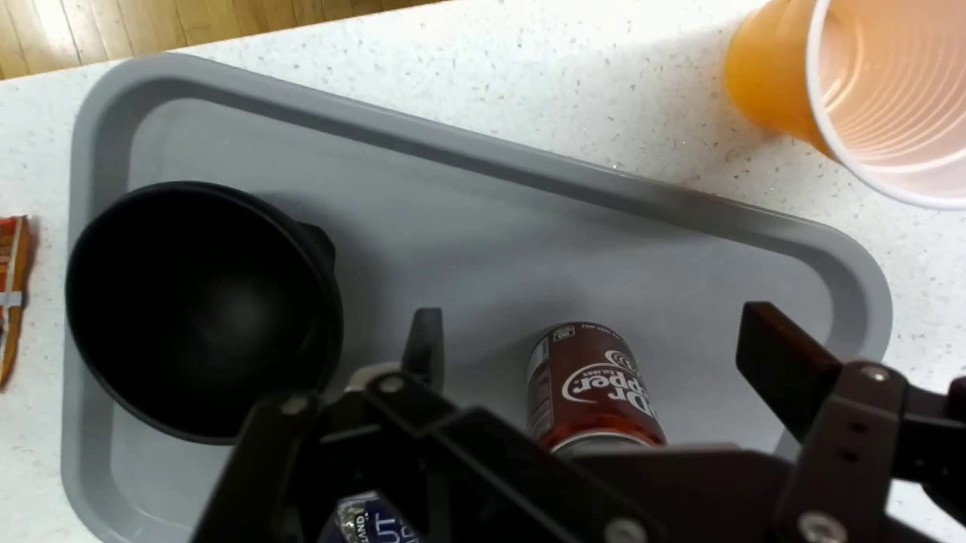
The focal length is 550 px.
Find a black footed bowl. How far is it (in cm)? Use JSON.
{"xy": [204, 317], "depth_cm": 28.7}
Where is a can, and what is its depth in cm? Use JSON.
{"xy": [592, 385], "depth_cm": 22.6}
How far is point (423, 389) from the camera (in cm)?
11.0
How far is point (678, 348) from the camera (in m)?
0.295
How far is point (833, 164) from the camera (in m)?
0.266
